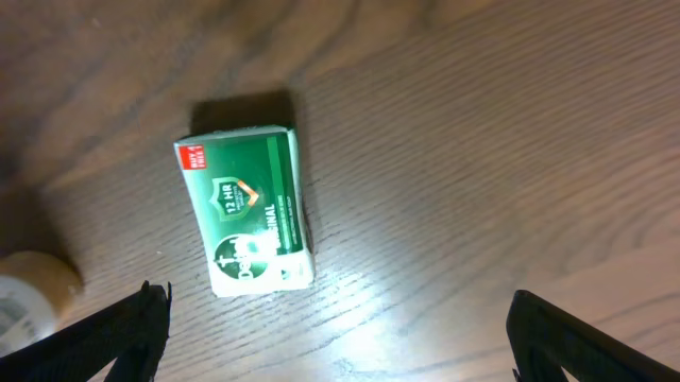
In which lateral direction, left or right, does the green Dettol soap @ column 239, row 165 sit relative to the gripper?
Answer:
Easy: left.
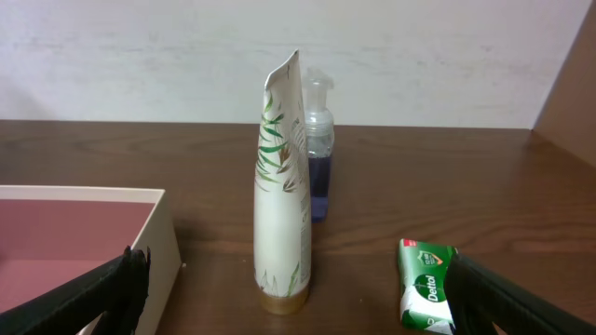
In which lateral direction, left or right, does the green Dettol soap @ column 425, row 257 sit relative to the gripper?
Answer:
Easy: right.
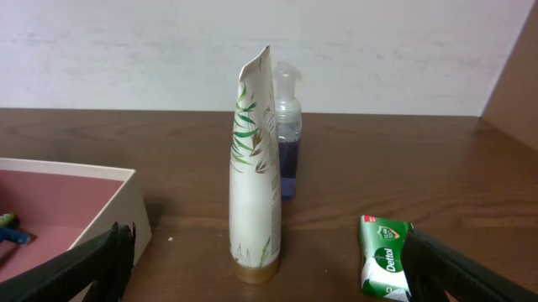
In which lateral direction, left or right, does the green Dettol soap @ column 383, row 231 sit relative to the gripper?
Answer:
Easy: right.
